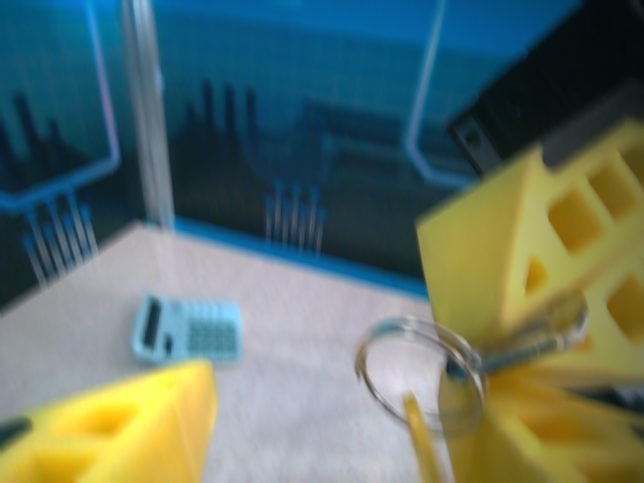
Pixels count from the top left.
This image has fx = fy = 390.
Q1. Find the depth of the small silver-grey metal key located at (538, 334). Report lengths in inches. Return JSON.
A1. {"estimate_in": 2.4}

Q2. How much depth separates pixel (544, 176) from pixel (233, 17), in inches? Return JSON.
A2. {"estimate_in": 22.3}

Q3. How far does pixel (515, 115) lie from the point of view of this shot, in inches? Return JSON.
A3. {"estimate_in": 4.9}

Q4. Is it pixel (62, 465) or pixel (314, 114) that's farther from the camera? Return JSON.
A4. {"estimate": "pixel (314, 114)"}

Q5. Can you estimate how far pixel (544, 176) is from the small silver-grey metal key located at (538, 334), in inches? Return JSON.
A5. {"estimate_in": 1.1}

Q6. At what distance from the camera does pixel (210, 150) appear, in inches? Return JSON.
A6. {"estimate_in": 30.4}

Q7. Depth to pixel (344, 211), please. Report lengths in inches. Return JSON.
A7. {"estimate_in": 29.4}

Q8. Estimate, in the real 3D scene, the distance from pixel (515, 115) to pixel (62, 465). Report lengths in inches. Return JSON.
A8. {"estimate_in": 5.6}

